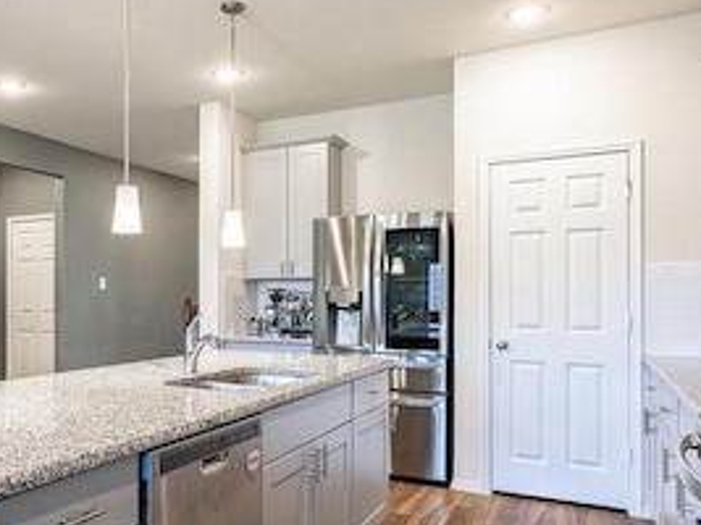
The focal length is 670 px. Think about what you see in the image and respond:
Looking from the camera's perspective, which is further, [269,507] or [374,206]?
[374,206]

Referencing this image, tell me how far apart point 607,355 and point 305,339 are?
1.88 metres

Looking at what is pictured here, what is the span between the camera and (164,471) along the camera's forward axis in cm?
151

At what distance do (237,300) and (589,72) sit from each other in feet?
8.85

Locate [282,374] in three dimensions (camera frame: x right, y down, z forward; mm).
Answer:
(-308, 462, 2737)

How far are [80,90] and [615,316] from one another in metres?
3.64

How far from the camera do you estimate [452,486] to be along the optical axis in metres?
4.27

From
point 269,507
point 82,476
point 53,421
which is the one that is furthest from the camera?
point 269,507

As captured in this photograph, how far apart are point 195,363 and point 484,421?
2.15 meters

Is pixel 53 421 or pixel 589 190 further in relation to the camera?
pixel 589 190

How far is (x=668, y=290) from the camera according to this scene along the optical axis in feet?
13.0

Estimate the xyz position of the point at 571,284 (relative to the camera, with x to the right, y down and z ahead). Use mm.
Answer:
(1144, 132, 4104)

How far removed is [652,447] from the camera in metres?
3.48

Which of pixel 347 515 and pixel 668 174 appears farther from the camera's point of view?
pixel 668 174

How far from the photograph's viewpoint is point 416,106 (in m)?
5.29

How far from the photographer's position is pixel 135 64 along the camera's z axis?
13.2 feet

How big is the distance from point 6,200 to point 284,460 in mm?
6017

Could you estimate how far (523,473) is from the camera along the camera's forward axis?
4.15 metres

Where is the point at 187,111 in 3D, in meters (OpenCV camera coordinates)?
(-1.33, -1.20, 5.15)

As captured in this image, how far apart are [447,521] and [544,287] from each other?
1419 mm

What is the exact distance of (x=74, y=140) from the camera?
5.83m

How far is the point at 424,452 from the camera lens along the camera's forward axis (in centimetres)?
433

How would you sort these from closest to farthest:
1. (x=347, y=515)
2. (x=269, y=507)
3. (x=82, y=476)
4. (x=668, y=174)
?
(x=82, y=476)
(x=269, y=507)
(x=347, y=515)
(x=668, y=174)
